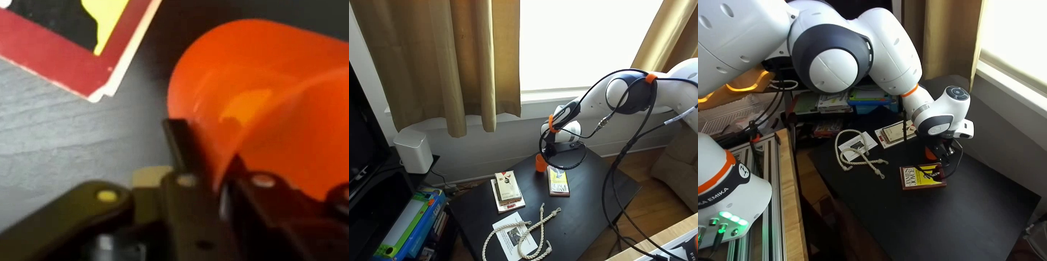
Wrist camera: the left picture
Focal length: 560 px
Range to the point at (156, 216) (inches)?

4.9

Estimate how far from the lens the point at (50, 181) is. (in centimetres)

24.1

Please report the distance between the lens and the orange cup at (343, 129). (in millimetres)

197

